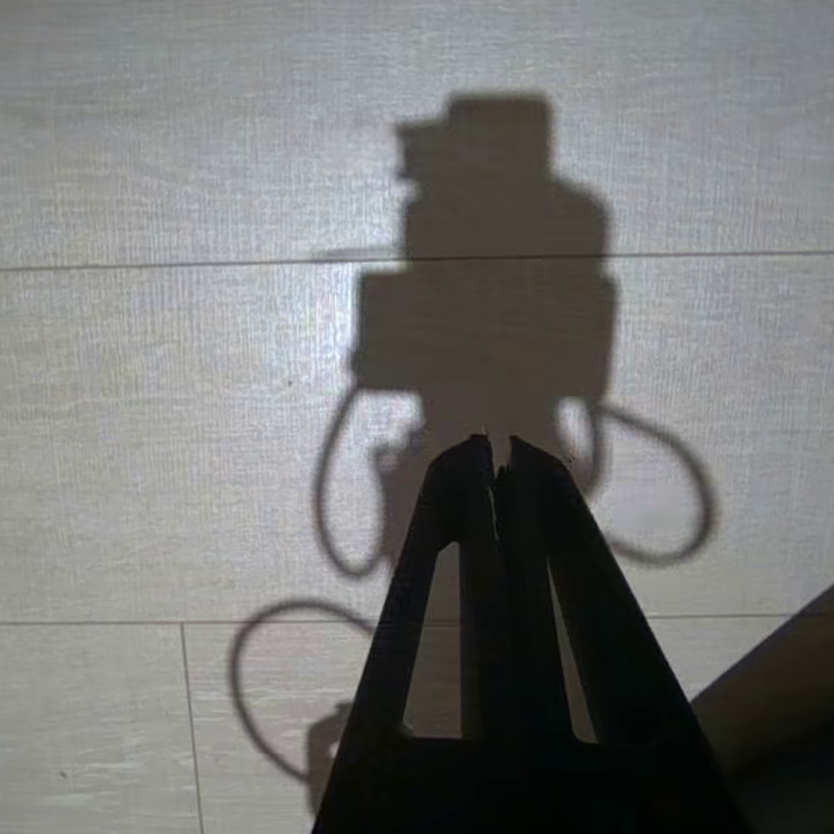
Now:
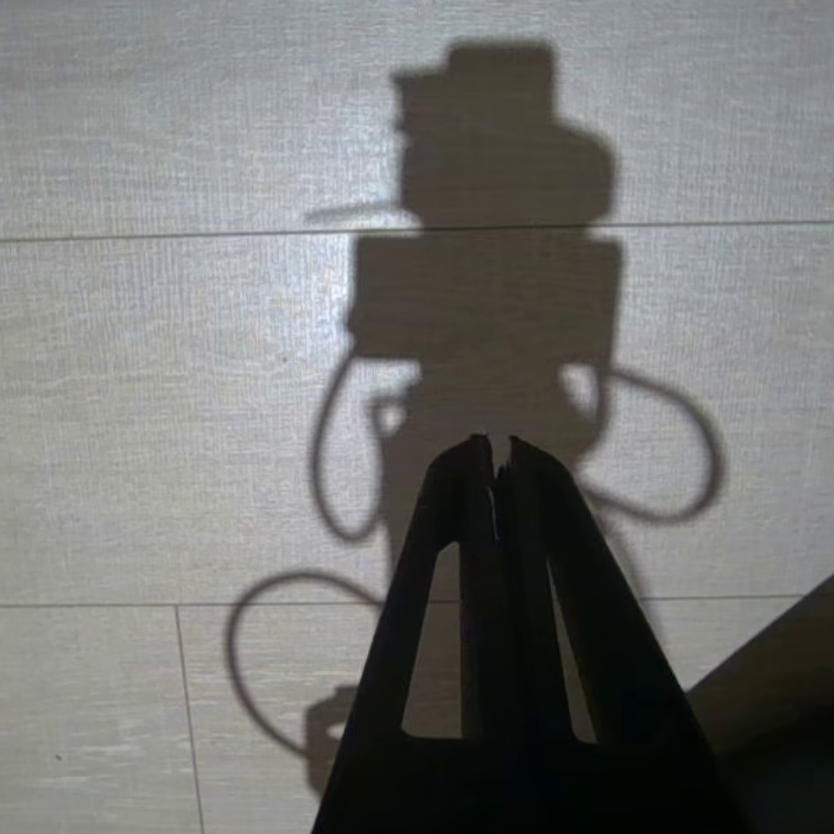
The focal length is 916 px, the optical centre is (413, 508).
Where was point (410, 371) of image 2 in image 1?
[410, 407]
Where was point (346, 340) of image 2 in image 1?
[350, 378]
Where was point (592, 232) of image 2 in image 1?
[584, 262]
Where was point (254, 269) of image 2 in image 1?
[261, 297]
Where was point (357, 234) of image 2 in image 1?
[361, 267]
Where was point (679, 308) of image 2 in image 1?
[670, 335]
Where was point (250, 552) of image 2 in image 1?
[254, 571]
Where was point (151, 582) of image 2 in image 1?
[157, 600]
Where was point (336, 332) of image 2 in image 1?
[340, 364]
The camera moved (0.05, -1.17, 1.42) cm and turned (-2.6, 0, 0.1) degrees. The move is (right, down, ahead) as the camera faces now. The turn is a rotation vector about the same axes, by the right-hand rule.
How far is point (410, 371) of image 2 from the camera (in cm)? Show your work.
Match in image 1: (410, 407)
Lens distortion: small
Without the rotation = (410, 407) rotated by (2.6, 0, -0.1) degrees = (410, 365)
Disparity in y = 365 - 371 = -6 px, too small to triangulate
Estimated depth ≈ 46.5 cm
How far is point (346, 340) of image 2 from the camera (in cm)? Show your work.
Match in image 1: (350, 378)
Lens distortion: small
Without the rotation = (350, 378) rotated by (2.6, 0, -0.1) degrees = (349, 335)
Disparity in y = 335 - 340 = -5 px, too small to triangulate
Estimated depth ≈ 46.1 cm
